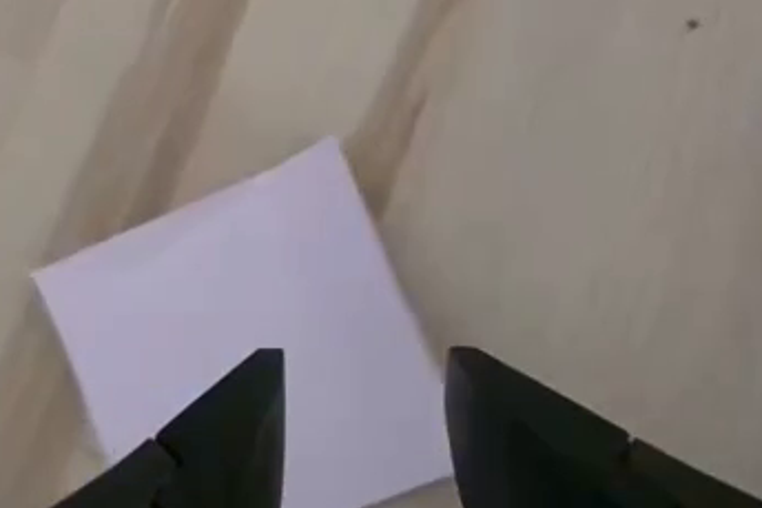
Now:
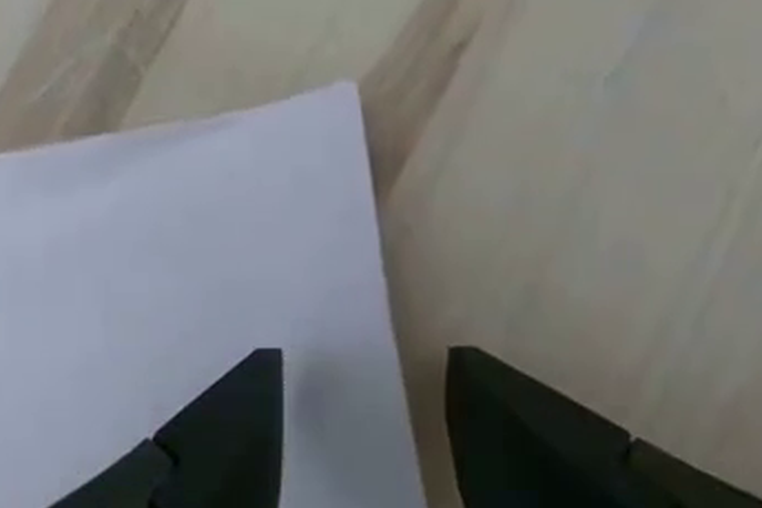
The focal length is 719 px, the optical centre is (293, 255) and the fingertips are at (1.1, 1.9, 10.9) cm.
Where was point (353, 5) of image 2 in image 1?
[334, 83]
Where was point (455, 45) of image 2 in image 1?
[414, 107]
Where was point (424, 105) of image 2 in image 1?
[397, 153]
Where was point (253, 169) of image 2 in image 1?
[276, 216]
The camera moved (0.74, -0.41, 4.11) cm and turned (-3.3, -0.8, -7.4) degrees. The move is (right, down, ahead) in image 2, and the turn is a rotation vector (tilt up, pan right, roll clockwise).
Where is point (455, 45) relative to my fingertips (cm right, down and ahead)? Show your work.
In image 1: (414, 107)
Lens distortion: small
Corrected for the turn = (414, 107) rotated by (3.3, 0.8, 7.4) degrees = (447, 81)
Disparity in y = 81 − 45 = 36 px
Pixels from centre = 81 − 255 = -174 px
Depth = (focal length × move down − pixels from centre × move ahead) / disparity = (719 × (-0.41) − (-174) × 4.11) / 36 = (-294.79 − (-715.14)) / 36 = 420.35 / 36 = 11.7 cm
Right of the camera = (x − centre x) × depth / focal length = (455 − 293) × 11.7 / 719 = 2.6 cm
Down from the camera = (y − centre y) × depth / focal length = (45 − 255) × 11.7 / 719 = -3.4 cm
Offset = (right, down, depth) − fingertips = (2.6, -3.4, 11.7) − (1.1, 1.9, 10.9) = (1.5, -5.3, 0.8) cm
Between the fingers? no
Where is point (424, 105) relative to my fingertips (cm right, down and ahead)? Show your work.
In image 1: (397, 153)
Lens distortion: small
Corrected for the turn = (397, 153) rotated by (3.3, 0.8, 7.4) degrees = (423, 125)
Disparity in y = 125 − 105 = 20 px
Pixels from centre = 125 − 255 = -130 px
Depth = (focal length × move down − pixels from centre × move ahead) / disparity = (719 × (-0.41) − (-130) × 4.11) / 20 = (-294.79 − (-534.3)) / 20 = 239.51 / 20 = 12.0 cm
Right of the camera = (x − centre x) × depth / focal length = (424 − 293) × 12.0 / 719 = 2.2 cm
Down from the camera = (y − centre y) × depth / focal length = (105 − 255) × 12.0 / 719 = -2.5 cm
Offset = (right, down, depth) − fingertips = (2.2, -2.5, 12.0) − (1.1, 1.9, 10.9) = (1.1, -4.4, 1.1) cm
Between the fingers? no
